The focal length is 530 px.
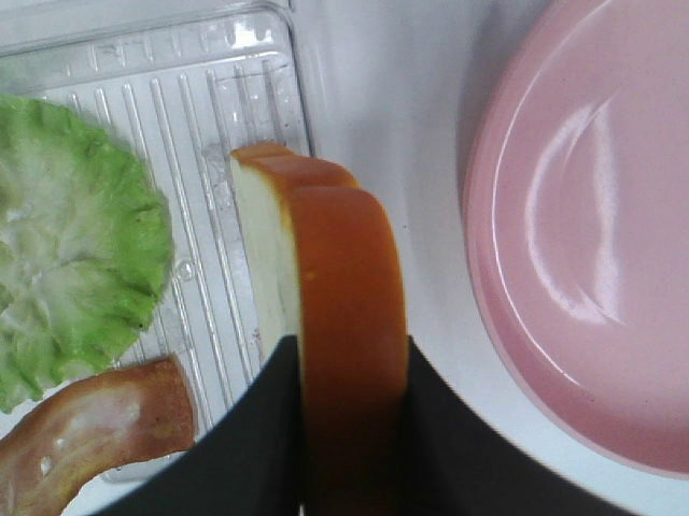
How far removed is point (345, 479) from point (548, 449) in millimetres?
185

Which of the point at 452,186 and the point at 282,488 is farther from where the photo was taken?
the point at 452,186

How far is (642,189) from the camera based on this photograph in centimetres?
20.9

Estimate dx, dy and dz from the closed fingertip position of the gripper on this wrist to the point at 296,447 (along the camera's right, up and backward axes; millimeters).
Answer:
(-8, -5, 30)

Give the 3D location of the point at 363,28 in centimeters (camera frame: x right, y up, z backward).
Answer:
(0.8, 7.8, -20.3)

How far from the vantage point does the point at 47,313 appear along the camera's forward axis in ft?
0.712

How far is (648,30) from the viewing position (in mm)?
195

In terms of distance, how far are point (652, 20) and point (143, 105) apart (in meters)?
0.193

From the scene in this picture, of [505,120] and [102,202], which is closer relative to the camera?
[505,120]

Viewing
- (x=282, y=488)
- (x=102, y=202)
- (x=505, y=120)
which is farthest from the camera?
(x=102, y=202)

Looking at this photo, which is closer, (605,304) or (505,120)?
(505,120)

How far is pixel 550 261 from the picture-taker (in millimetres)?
214

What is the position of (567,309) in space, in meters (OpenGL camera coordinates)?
(0.092, -0.030, -0.218)

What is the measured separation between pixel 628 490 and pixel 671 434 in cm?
4.1

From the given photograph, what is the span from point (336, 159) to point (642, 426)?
0.167m

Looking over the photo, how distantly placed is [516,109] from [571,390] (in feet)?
0.380

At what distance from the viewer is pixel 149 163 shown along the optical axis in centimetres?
21.3

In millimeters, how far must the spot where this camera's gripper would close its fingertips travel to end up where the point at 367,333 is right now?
36

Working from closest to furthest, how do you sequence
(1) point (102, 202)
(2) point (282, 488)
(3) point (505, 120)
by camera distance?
(2) point (282, 488)
(3) point (505, 120)
(1) point (102, 202)

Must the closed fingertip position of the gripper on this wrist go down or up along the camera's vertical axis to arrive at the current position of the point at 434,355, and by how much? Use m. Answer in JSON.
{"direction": "down", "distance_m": 0.021}

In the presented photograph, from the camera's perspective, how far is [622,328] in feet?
0.723

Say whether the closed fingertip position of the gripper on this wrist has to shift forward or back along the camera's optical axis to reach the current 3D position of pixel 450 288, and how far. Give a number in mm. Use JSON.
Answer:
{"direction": "forward", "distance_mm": 103}

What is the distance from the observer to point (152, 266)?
217mm

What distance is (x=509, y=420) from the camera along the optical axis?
0.236 metres

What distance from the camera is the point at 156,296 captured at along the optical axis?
0.723 ft

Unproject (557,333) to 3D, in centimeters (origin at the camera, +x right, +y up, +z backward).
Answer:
(8.8, -4.1, -21.9)
